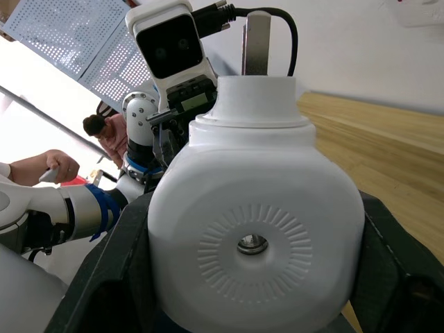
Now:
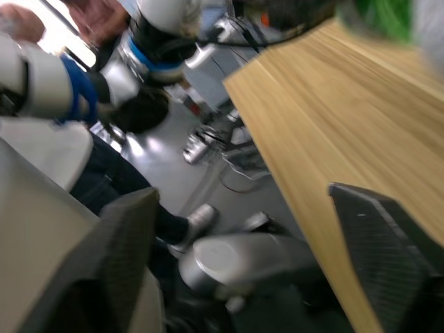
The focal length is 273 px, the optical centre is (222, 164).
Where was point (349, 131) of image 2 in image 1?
hidden
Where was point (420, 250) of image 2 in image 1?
on the gripper
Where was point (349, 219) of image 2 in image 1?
on the gripper
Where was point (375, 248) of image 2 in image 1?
on the gripper
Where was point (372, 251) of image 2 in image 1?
on the gripper
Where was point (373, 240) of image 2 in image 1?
on the gripper
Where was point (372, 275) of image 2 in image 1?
on the gripper
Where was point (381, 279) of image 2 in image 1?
on the gripper
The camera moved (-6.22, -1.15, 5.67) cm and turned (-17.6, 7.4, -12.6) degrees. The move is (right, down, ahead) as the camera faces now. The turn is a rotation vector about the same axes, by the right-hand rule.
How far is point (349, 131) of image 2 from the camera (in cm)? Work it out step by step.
In image 1: hidden, so can't triangulate
Depth by eye ≈ 31.4 cm
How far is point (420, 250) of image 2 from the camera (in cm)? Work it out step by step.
In image 1: it moves with the camera, so can't triangulate
Depth by eye ≈ 6.1 cm
